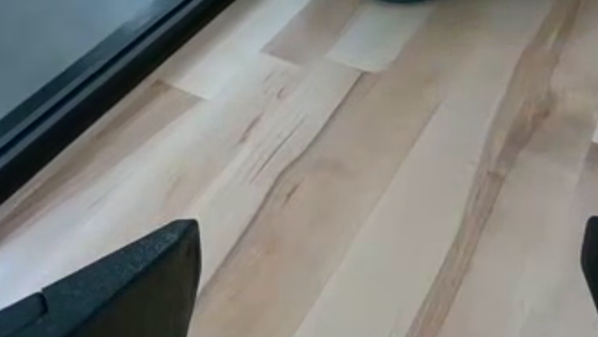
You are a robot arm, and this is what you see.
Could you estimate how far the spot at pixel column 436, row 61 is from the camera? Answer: 37.3 cm
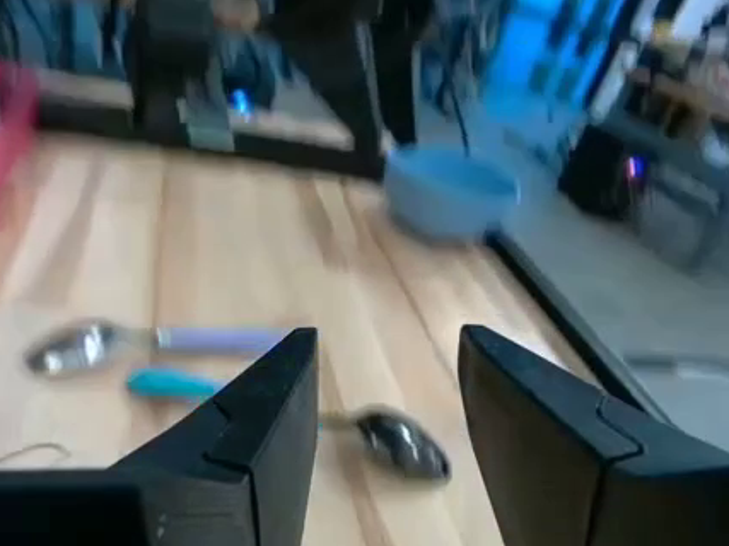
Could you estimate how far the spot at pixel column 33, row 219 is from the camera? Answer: 43.2 cm
